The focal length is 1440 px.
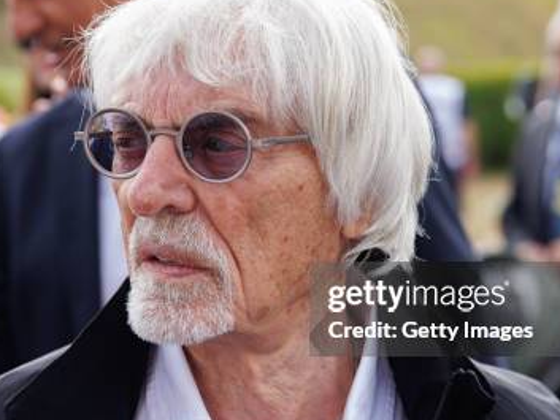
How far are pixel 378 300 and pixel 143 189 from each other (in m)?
0.40

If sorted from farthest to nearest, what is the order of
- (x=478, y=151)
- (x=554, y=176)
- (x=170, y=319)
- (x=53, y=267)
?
(x=478, y=151)
(x=554, y=176)
(x=53, y=267)
(x=170, y=319)

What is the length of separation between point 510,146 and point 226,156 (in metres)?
24.5

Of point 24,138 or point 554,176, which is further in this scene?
point 554,176

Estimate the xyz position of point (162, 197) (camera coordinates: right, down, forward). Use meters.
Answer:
(-0.16, -0.02, 2.00)

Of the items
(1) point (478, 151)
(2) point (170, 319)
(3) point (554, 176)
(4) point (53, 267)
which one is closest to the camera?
(2) point (170, 319)

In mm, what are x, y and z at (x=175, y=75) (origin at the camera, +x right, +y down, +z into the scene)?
(-147, -190, 2018)

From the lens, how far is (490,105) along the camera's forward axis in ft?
85.8

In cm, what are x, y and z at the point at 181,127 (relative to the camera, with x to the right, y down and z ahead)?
(-14, -12, 200)

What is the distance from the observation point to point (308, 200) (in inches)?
81.7

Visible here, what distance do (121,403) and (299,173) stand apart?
1.36ft

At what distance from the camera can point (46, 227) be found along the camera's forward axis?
9.22ft

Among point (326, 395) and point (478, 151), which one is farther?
point (478, 151)

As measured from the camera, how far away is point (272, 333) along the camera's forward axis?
211 centimetres

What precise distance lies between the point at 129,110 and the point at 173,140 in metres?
0.08

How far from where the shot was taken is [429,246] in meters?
2.67

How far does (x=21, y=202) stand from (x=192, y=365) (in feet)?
2.78

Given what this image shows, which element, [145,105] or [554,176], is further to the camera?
[554,176]

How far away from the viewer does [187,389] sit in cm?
208

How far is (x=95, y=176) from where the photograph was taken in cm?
283

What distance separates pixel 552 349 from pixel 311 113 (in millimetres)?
1810

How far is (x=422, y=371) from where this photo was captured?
2084 millimetres

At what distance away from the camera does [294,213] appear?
2.07m
